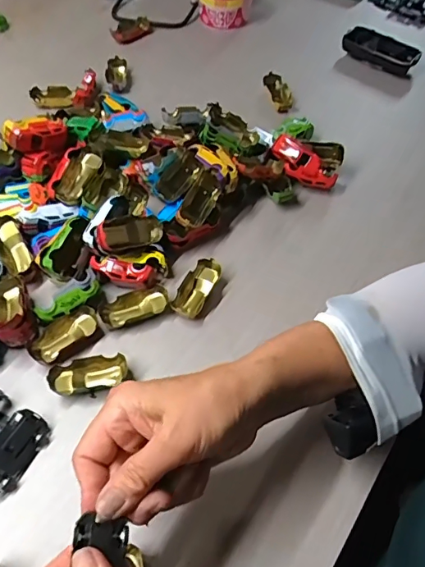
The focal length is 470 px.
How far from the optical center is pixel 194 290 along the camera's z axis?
0.469 m

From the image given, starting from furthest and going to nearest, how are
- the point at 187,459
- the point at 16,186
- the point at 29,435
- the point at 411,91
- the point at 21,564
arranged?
the point at 411,91
the point at 16,186
the point at 29,435
the point at 21,564
the point at 187,459

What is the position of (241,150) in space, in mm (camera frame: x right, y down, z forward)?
(34, -154, 544)

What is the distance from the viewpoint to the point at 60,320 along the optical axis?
43.8 cm

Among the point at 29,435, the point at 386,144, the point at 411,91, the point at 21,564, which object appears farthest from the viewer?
the point at 386,144

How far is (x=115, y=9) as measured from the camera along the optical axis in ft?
2.504

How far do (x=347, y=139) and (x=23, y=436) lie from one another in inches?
23.80

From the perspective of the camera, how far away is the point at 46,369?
415 millimetres

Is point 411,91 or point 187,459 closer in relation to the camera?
point 187,459

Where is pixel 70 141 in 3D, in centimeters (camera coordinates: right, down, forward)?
(-16.3, -16.3, 54.7)

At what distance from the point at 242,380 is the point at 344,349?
84 millimetres

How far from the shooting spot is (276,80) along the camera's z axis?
2.052 ft

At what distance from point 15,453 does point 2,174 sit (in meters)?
0.307

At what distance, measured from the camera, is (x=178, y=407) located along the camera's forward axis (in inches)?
10.86

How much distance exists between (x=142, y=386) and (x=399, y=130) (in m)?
0.567

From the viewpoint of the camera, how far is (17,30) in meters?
0.748

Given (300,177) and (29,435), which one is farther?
(300,177)

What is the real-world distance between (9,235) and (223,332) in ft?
0.771

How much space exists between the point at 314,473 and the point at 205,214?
0.890 feet

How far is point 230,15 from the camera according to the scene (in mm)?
706

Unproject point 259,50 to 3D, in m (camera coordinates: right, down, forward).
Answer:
(0.067, -0.327, 0.661)

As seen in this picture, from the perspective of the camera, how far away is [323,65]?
65.5 centimetres

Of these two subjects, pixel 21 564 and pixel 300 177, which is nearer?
pixel 21 564
